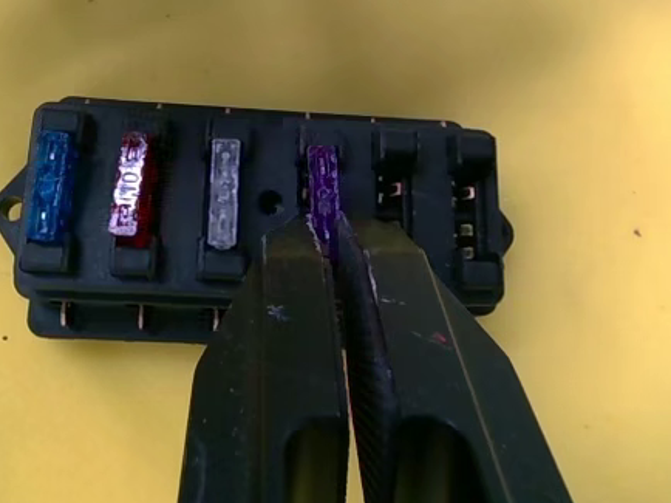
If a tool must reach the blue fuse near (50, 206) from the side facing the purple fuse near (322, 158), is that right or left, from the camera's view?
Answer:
right
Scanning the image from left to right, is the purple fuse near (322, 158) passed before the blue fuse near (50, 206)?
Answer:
no
